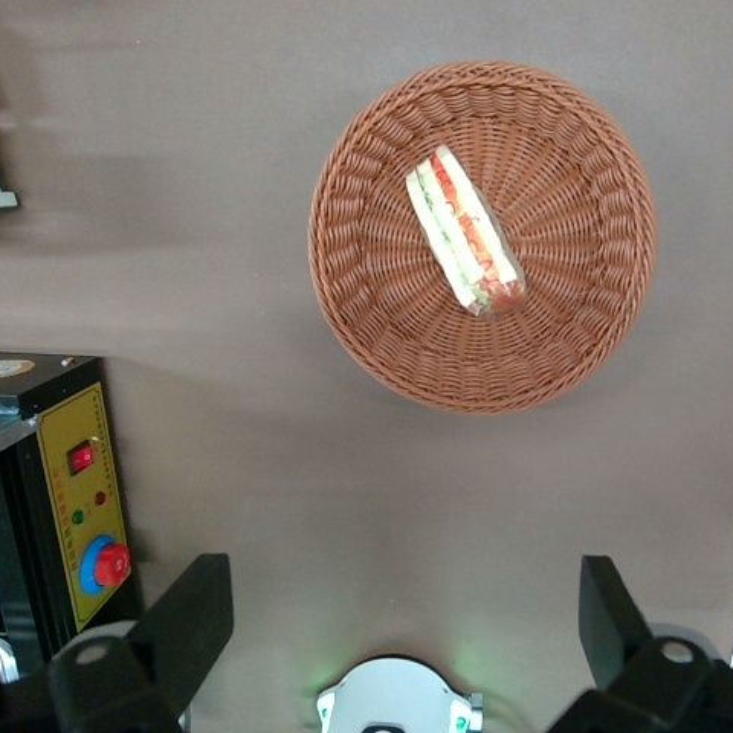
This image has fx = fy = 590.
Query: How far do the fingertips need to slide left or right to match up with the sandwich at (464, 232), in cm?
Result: 2.2 centimeters right, roughly.
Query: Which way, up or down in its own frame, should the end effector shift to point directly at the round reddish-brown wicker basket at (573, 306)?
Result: It's up.
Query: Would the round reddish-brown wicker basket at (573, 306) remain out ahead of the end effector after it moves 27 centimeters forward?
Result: Yes.
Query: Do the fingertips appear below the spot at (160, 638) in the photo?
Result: No.
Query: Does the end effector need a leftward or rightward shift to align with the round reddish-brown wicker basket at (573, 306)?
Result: Hmm, right.
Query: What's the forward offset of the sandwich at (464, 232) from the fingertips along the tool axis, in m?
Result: That'd be 0.313 meters.
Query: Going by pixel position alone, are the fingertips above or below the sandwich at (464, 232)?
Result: In the picture, the fingertips are below the sandwich at (464, 232).
